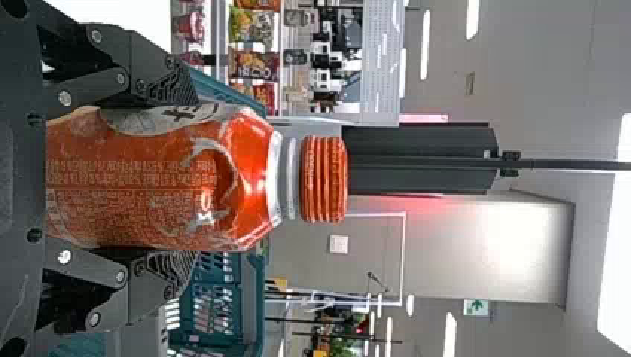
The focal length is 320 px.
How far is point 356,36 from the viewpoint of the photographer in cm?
717.7

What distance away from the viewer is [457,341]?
3.84m

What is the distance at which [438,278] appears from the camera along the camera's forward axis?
2.24 meters

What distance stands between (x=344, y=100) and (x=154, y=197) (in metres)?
7.46

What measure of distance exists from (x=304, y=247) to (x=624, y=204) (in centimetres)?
186.0

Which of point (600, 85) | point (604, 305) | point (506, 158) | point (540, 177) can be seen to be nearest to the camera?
point (506, 158)

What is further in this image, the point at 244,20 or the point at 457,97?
the point at 457,97

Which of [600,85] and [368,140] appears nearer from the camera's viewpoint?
[368,140]

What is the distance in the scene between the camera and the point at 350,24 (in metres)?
7.17

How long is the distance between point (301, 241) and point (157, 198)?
2234 mm

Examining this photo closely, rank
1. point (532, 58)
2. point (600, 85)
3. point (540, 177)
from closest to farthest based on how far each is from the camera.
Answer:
point (600, 85)
point (540, 177)
point (532, 58)

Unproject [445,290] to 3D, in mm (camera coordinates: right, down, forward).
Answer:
(909, 795, 2242)

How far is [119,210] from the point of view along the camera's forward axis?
0.415 ft

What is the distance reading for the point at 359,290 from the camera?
2.29m

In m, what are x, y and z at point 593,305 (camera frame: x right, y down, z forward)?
(1.679, 0.779, 1.933)

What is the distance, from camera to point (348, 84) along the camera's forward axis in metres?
7.29

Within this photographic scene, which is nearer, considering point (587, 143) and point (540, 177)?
point (587, 143)

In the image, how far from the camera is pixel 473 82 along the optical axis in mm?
3850

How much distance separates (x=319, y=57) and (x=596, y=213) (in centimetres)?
629.7

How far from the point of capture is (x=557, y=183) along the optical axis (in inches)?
90.83

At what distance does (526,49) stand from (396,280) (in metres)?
2.36

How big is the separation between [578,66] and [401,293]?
2.02m

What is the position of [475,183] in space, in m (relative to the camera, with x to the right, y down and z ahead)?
(0.750, 0.031, 1.507)
